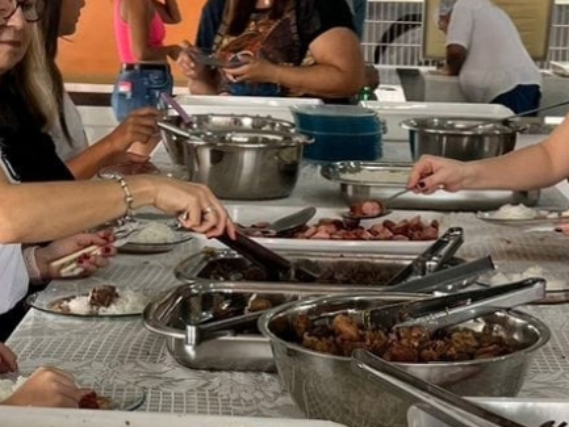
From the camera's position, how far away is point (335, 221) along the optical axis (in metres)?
2.35

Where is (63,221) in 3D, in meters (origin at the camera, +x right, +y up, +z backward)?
(-0.37, -0.01, -1.67)

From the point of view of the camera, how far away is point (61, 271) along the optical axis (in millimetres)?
1988

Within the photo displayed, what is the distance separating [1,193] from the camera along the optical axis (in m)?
1.61

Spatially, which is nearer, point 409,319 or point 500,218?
point 409,319

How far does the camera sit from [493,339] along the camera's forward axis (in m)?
1.42

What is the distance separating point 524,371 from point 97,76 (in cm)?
558

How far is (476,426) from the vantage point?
1.07 metres

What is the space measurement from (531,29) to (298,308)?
515 centimetres

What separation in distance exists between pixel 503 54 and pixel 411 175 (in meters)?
3.22

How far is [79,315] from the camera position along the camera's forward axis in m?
1.75

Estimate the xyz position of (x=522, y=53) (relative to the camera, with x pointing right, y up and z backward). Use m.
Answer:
(1.35, 0.91, -5.49)

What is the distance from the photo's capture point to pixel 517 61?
5.46m

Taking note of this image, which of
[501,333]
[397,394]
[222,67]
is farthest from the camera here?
[222,67]

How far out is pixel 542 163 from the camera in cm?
246

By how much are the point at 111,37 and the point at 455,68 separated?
2318 millimetres

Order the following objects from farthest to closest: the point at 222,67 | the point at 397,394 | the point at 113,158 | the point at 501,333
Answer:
the point at 222,67 > the point at 113,158 > the point at 501,333 > the point at 397,394

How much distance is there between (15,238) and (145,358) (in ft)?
0.96

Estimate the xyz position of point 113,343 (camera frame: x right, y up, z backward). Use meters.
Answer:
(-0.28, -0.21, -1.64)

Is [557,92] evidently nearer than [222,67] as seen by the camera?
No

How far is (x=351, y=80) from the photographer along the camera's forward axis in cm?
342

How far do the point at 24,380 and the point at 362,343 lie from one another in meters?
0.47

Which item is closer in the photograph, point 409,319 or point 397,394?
point 397,394
